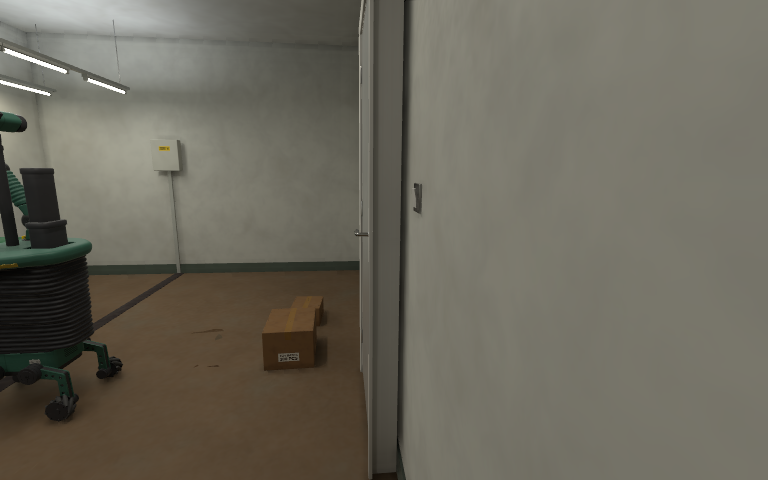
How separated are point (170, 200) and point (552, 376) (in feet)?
16.012

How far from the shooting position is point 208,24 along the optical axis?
3.733 m

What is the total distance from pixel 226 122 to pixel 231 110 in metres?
0.150

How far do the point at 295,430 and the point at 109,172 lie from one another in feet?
13.386

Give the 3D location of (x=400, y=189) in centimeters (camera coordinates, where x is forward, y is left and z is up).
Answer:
(137.5, -6.1, 18.7)

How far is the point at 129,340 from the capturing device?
2797 mm

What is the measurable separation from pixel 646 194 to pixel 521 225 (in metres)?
0.196

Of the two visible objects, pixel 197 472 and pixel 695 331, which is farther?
pixel 197 472

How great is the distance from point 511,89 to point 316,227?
169.86 inches

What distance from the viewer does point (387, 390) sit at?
4.988 ft

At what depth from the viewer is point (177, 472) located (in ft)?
5.199

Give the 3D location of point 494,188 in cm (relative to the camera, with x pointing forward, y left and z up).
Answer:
(55.0, -16.3, 7.6)

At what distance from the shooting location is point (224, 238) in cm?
459.0

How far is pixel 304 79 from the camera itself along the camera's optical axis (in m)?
4.352

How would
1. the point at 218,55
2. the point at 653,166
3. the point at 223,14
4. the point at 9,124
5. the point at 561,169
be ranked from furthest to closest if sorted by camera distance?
the point at 218,55, the point at 223,14, the point at 9,124, the point at 561,169, the point at 653,166

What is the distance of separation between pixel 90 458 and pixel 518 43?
2255 mm

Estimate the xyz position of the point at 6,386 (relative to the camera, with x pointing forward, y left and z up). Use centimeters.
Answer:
(218.9, 222.2, -86.2)

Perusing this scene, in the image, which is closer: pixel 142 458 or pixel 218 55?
pixel 142 458

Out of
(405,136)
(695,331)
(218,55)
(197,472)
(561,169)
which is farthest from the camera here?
(218,55)

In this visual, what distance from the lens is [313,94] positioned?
4.392 meters

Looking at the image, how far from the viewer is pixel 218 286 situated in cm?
410.4

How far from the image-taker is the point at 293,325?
96.85 inches
